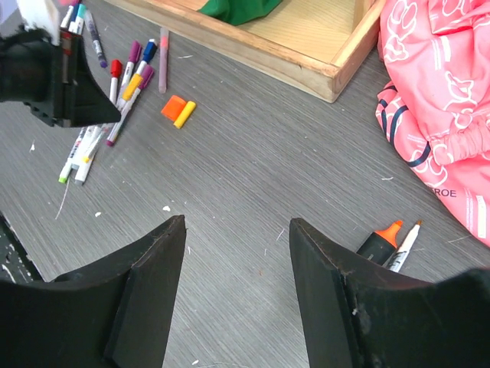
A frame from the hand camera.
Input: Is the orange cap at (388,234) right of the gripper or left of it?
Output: Right.
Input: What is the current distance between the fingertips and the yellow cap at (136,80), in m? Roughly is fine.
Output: 0.39 metres.
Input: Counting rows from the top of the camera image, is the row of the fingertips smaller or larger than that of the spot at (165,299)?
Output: Smaller.
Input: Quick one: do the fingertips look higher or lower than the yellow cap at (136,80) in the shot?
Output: Lower.
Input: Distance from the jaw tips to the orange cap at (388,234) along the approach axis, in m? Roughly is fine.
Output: 0.08 metres.
